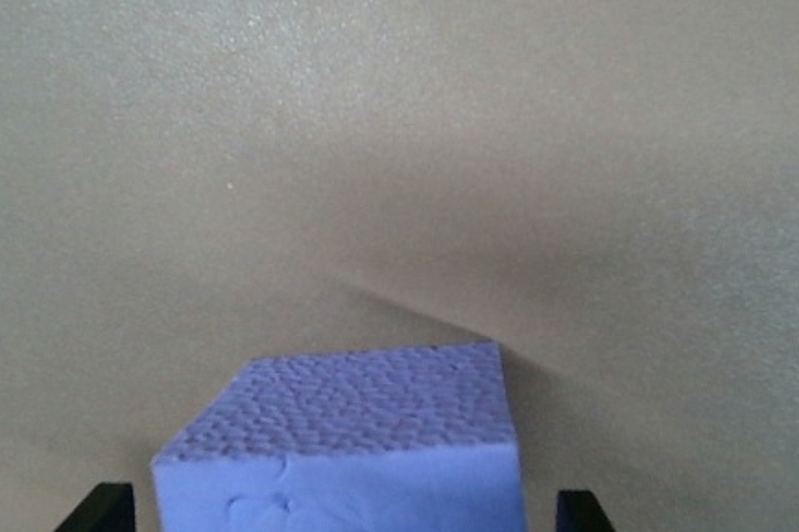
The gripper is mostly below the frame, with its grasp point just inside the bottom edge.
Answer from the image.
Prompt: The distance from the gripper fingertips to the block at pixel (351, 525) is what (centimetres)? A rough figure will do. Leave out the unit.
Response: 5

